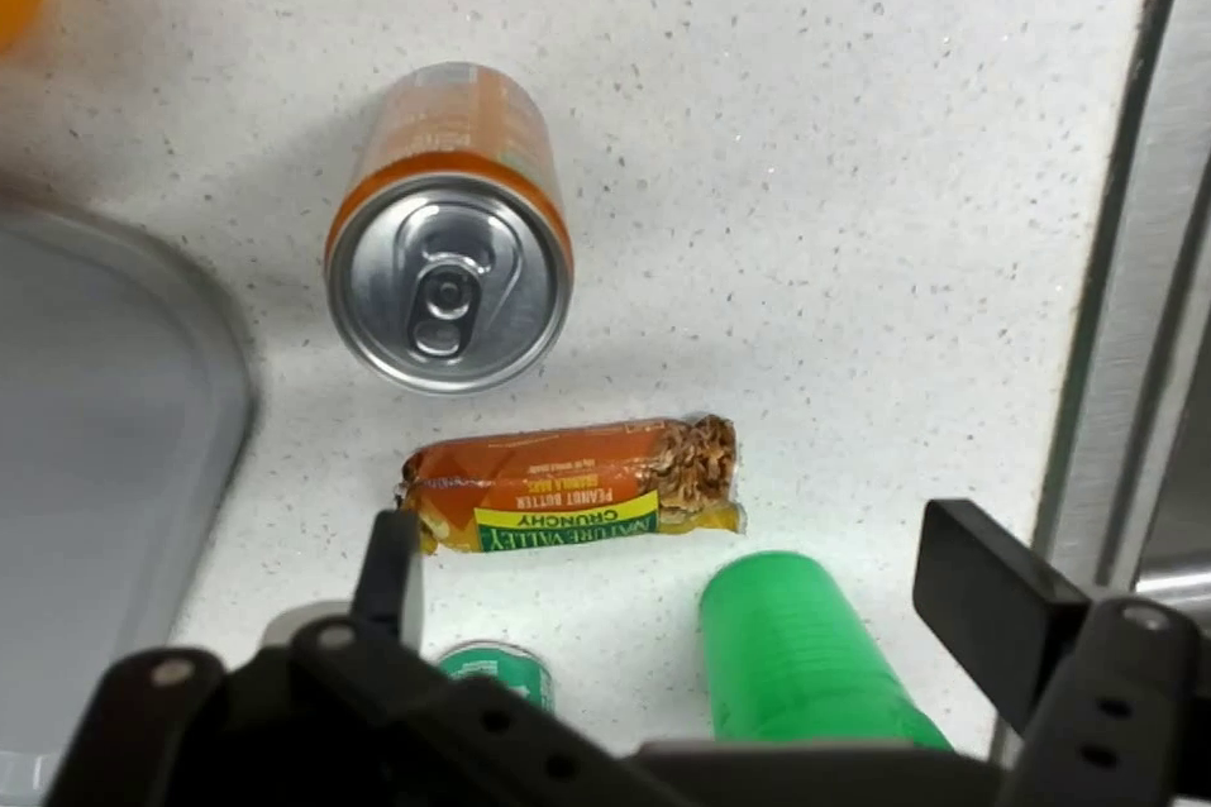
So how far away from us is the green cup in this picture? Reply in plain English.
Seen from the camera, the green cup lies at a depth of 32.7 cm.
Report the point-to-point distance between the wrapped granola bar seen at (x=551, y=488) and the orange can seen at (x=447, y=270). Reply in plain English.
In the real scene, the wrapped granola bar and the orange can are separated by 14.3 cm, point to point.
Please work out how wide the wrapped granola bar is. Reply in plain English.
The real-world width of the wrapped granola bar is close to 4.3 cm.
